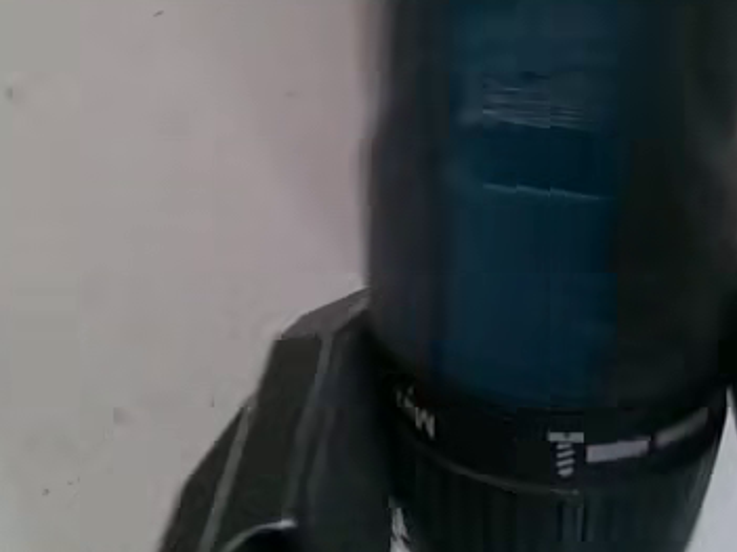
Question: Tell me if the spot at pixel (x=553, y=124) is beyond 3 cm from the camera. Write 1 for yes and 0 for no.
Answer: 1

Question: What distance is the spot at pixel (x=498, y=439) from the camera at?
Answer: 7.5 cm

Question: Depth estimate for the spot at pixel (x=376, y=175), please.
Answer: 7.7 cm

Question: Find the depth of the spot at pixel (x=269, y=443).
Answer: 7.0 cm

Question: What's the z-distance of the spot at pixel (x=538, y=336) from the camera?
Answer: 7.0 cm

